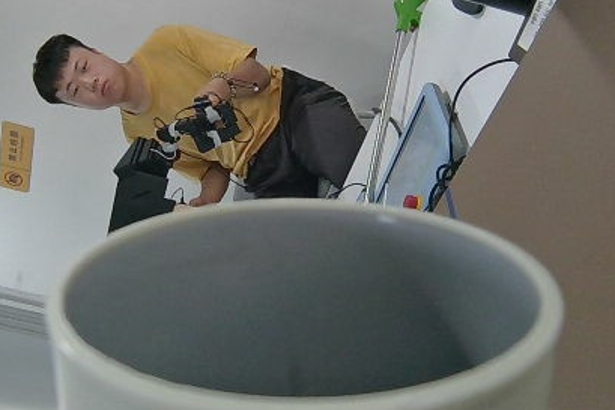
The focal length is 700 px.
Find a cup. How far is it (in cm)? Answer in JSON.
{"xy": [302, 316], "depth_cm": 15.6}
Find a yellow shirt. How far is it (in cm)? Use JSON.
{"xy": [181, 72], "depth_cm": 210.2}
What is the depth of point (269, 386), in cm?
15.8
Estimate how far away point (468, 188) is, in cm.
78.3
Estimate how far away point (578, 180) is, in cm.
57.8
